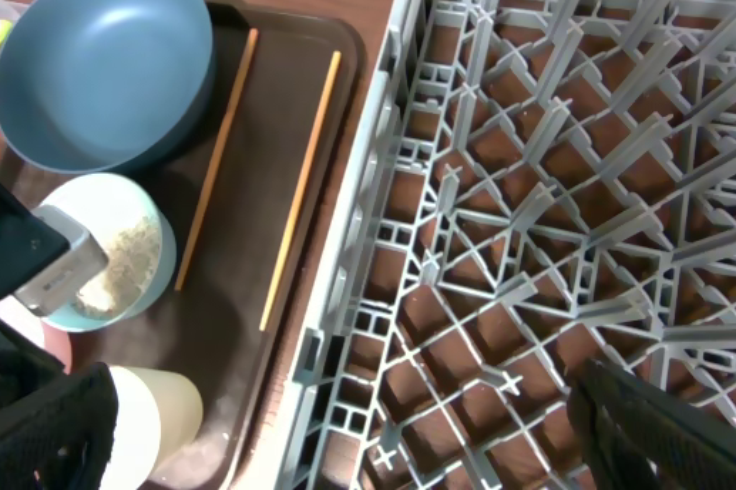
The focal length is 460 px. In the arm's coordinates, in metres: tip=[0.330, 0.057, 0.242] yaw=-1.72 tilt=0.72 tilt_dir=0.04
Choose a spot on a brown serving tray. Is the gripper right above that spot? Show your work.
Brown serving tray: pixel (254, 305)
Going straight down, the gripper lands at: (394, 374)
Offset right in the picture: about -0.107 m
Offset up in the picture: about 0.051 m
Picture right, in the arm's axes = (cos(yaw), sin(yaw)) = (cos(-1.72), sin(-1.72)) = (-0.149, -0.989)
Picture up, in the arm's axes = (-sin(yaw), cos(yaw)) = (0.989, -0.149)
Move = offset right * picture right + offset up * picture up = -0.107 * (-0.149, -0.989) + 0.051 * (0.989, -0.149) = (0.066, 0.098) m
Goal = tip + move = (0.330, 0.057) + (0.066, 0.098) = (0.396, 0.155) m
Distance to move = sqrt(0.066^2 + 0.098^2) = 0.118 m
Lined up (within 0.02 m)? 0.118 >= 0.02, so no
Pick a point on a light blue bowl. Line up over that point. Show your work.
Light blue bowl: pixel (135, 262)
Going straight down, the gripper lands at: (394, 374)
Offset right in the picture: about -0.201 m
Offset up in the picture: about 0.083 m
Picture right, in the arm's axes = (cos(yaw), sin(yaw)) = (cos(-1.72), sin(-1.72)) = (-0.149, -0.989)
Picture up, in the arm's axes = (-sin(yaw), cos(yaw)) = (0.989, -0.149)
Move = offset right * picture right + offset up * picture up = -0.201 * (-0.149, -0.989) + 0.083 * (0.989, -0.149) = (0.112, 0.186) m
Goal = tip + move = (0.330, 0.057) + (0.112, 0.186) = (0.442, 0.243) m
Distance to move = sqrt(0.112^2 + 0.186^2) = 0.217 m
Lined up to begin with (within 0.02 m)? 0.217 >= 0.02, so no
